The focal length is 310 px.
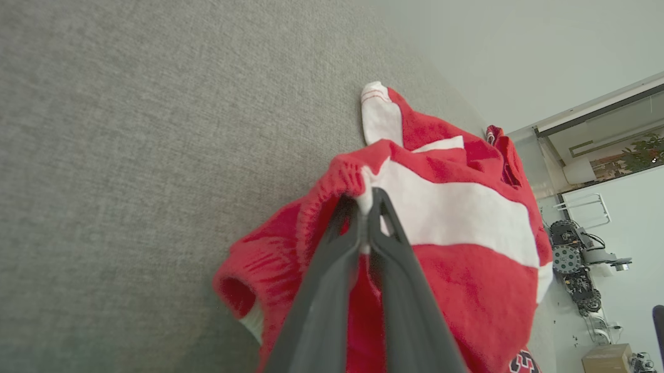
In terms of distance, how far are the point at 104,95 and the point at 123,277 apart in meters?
0.061

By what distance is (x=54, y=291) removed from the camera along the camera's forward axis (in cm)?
8.6

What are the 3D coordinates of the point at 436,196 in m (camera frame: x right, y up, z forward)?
(0.055, -0.005, 0.154)

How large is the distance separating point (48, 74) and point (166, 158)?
0.137 feet

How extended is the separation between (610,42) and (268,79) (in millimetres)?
957

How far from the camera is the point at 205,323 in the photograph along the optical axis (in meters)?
0.111

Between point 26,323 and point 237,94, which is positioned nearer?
point 26,323

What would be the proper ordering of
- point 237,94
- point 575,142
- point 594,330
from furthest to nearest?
1. point 575,142
2. point 594,330
3. point 237,94

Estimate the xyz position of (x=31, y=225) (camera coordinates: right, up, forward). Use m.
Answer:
(-0.082, -0.011, 0.086)

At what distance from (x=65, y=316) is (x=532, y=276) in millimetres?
176

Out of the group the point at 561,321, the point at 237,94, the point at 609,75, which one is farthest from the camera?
the point at 561,321

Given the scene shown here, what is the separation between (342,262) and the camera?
7.4 cm

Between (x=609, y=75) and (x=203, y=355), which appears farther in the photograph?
(x=609, y=75)

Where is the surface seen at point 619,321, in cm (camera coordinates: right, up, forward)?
(240.5, -114.6, 231.2)

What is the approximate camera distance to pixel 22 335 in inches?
3.16

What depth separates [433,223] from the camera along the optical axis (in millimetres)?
146

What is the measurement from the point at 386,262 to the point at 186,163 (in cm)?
8.6

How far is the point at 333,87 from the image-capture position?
198 millimetres

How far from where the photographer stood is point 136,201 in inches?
4.13

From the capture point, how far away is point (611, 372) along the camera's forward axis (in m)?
1.755

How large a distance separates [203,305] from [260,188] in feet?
0.169

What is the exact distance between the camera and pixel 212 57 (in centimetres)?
14.0

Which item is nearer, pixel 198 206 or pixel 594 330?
pixel 198 206
